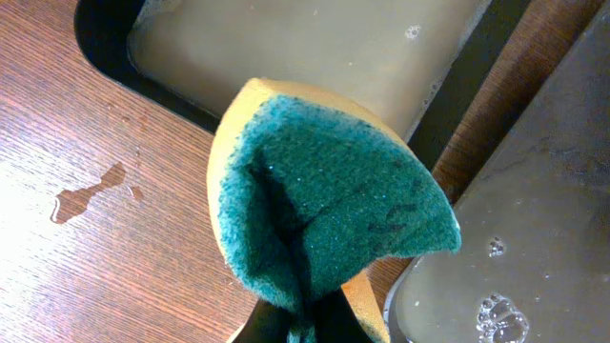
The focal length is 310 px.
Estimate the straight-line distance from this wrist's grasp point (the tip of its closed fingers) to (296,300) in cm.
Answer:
2.7

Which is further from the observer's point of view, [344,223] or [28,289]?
[28,289]

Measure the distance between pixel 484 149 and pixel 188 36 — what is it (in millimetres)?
202

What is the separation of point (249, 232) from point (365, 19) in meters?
0.17

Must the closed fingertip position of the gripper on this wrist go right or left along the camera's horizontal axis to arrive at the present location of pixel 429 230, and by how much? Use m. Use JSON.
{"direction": "right", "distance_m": 0.031}

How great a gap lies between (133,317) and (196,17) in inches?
7.67

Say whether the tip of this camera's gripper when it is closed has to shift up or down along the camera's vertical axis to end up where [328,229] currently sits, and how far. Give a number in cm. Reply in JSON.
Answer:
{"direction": "up", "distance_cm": 2.1}

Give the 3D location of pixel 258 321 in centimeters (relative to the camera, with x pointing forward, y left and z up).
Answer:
(6.2, 0.9, -3.0)

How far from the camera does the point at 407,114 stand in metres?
0.20

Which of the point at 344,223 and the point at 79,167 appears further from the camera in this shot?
the point at 79,167

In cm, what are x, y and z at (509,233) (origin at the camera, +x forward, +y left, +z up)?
(21.3, -14.1, -4.2)

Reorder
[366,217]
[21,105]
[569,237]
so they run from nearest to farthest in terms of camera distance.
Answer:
[366,217] → [21,105] → [569,237]

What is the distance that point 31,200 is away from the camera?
0.19m

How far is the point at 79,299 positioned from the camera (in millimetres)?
198

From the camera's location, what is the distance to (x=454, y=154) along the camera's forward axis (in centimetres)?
20.5

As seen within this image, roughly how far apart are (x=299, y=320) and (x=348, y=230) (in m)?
0.02

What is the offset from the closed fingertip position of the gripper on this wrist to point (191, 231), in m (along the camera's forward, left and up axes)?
(0.103, 0.073, -0.004)

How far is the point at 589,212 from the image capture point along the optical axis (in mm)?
215

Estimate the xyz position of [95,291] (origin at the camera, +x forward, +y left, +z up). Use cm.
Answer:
(19.8, 13.6, -7.7)

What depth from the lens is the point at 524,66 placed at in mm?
202

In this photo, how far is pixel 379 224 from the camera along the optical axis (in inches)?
2.85

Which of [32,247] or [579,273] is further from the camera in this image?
[579,273]

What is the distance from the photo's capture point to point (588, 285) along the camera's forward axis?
22.0 centimetres

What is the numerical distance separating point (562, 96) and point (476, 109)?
0.201 ft

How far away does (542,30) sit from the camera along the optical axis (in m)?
0.20

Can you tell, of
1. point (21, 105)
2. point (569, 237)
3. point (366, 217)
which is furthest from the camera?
point (569, 237)

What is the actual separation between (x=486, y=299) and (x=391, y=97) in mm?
157
